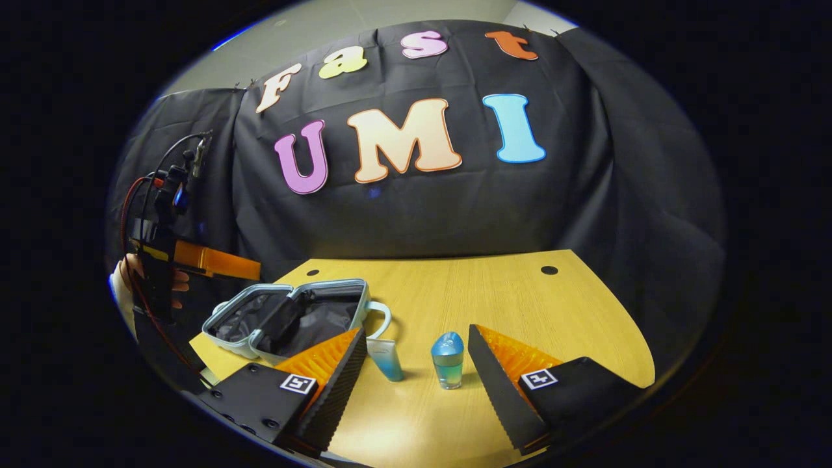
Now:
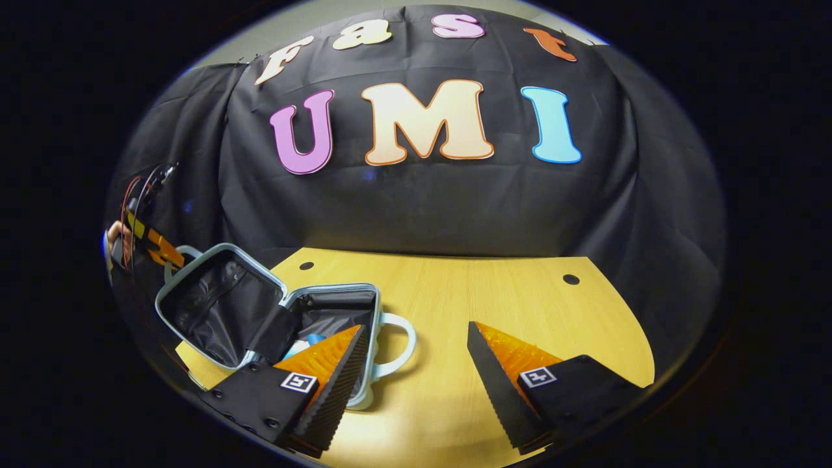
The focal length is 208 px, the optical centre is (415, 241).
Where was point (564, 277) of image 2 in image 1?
[542, 268]
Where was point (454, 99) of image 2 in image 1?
[423, 118]
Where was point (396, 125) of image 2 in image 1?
[377, 146]
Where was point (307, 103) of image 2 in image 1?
[303, 131]
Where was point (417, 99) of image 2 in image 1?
[392, 122]
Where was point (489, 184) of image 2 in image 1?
[461, 190]
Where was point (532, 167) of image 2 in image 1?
[498, 170]
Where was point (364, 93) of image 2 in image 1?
[349, 121]
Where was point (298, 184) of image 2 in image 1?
[303, 202]
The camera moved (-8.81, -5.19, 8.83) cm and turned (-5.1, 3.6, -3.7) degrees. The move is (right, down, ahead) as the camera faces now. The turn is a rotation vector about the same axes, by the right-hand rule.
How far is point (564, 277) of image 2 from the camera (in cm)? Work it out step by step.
Same point in image 1: (542, 268)
Lens distortion: too large to triangulate
Estimated depth ≈ 50.0 cm
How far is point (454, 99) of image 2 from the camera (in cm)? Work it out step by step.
Same point in image 1: (423, 118)
Lens distortion: too large to triangulate
Estimated depth ≈ 45.4 cm
